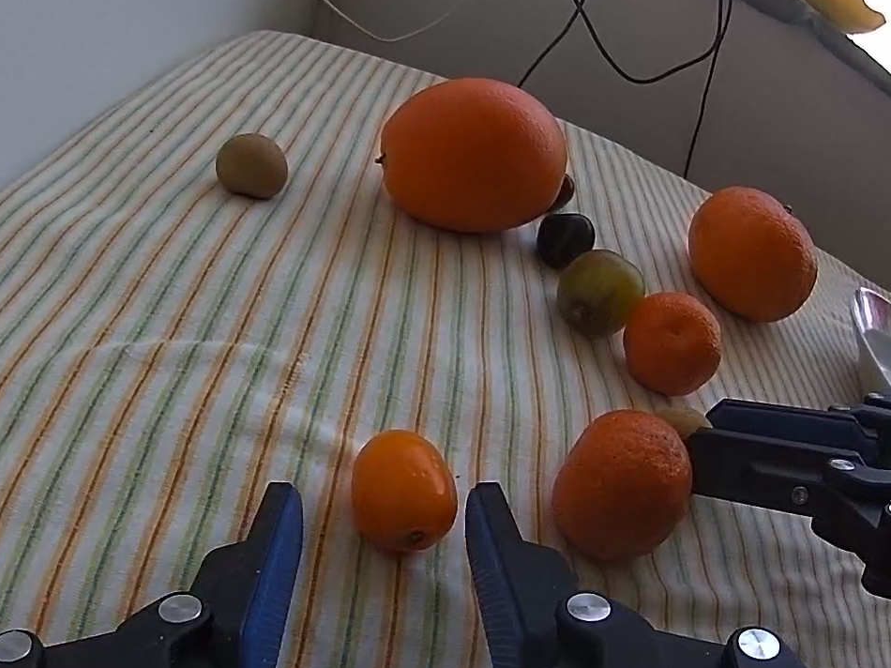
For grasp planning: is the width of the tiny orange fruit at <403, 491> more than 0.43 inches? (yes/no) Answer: yes
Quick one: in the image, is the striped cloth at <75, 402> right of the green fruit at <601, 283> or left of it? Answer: left
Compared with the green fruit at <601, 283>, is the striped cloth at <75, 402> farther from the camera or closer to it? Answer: closer
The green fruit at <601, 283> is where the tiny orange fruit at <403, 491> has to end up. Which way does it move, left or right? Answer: right
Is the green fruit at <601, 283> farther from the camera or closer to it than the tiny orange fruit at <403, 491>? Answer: farther
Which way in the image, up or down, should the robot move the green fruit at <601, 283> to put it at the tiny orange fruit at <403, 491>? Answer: down
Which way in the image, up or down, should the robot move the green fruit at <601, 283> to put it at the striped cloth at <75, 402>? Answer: down
